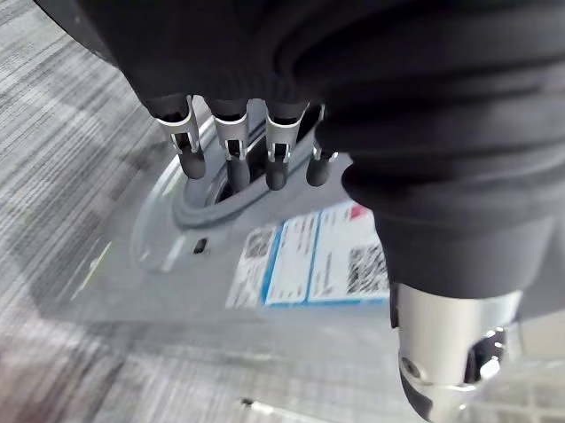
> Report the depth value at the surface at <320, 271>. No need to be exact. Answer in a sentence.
The estimated depth of the surface at <320, 271> from the camera is 17 cm.
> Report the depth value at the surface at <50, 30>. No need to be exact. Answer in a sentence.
The estimated depth of the surface at <50, 30> from the camera is 57 cm.
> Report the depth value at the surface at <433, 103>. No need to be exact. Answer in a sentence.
The estimated depth of the surface at <433, 103> from the camera is 4 cm.
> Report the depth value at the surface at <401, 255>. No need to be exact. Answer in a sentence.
The estimated depth of the surface at <401, 255> from the camera is 6 cm.
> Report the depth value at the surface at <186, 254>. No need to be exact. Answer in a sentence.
The estimated depth of the surface at <186, 254> from the camera is 30 cm.
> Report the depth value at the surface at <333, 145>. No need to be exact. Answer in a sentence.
The estimated depth of the surface at <333, 145> from the camera is 6 cm.
